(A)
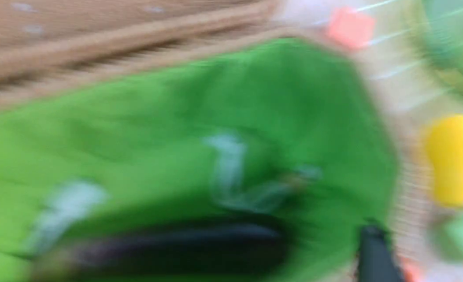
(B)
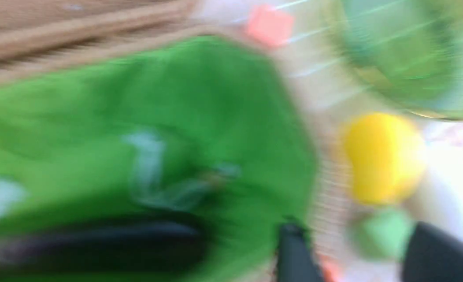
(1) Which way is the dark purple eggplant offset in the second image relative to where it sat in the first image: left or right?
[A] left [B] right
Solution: A
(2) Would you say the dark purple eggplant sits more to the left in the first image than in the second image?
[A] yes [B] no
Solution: B
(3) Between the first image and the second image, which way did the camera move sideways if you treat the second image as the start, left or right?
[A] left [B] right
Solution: A
